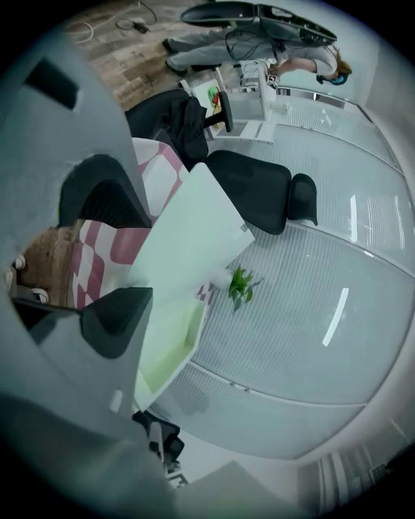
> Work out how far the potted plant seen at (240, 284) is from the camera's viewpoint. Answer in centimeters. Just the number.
47
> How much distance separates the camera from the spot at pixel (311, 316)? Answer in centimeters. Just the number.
53
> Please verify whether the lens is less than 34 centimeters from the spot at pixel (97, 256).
Yep.
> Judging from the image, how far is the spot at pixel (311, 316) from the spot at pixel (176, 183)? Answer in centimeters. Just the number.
85
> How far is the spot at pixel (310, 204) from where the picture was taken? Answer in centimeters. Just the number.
49
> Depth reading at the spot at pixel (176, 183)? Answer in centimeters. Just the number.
20
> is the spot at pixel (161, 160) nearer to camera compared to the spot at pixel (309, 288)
Yep.
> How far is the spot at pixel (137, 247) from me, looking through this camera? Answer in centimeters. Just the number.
18
